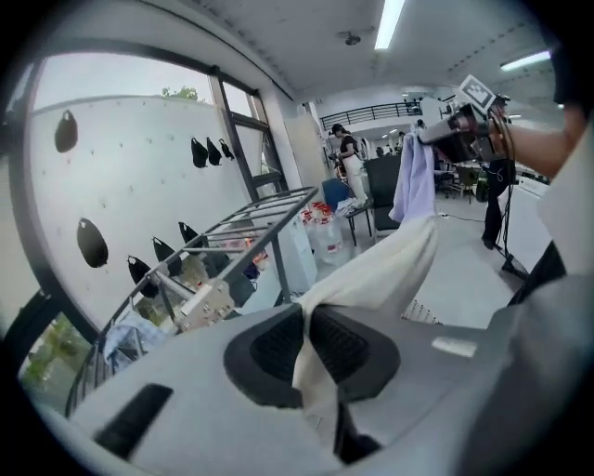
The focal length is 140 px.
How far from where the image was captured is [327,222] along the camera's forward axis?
1422 mm

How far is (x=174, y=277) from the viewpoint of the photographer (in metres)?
0.70

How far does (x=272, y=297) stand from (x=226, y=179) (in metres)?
1.19

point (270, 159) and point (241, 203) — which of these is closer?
point (241, 203)

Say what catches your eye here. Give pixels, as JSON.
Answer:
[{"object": "person", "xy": [352, 167]}, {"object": "rack rails", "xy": [245, 227]}, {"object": "garment", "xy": [380, 273]}]

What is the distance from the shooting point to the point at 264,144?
1.98 meters

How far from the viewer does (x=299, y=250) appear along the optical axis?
107.1 cm

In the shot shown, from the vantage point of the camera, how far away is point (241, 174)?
55.12 inches

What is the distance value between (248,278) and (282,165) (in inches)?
73.16

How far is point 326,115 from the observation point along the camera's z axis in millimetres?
5815

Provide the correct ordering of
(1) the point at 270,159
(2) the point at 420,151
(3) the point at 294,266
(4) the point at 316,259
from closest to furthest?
(2) the point at 420,151 < (3) the point at 294,266 < (4) the point at 316,259 < (1) the point at 270,159

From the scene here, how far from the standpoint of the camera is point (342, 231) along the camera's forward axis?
2.15m

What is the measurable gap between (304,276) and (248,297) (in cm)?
48.2

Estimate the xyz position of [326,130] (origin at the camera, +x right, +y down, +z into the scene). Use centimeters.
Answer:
(127.6, -538.4, 626.0)

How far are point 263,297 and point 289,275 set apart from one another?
291mm

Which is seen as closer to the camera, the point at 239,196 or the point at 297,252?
the point at 297,252

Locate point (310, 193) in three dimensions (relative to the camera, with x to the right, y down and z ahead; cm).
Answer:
(3.6, -16.4, 55.4)

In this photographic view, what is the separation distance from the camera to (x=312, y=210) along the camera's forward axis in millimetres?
1926
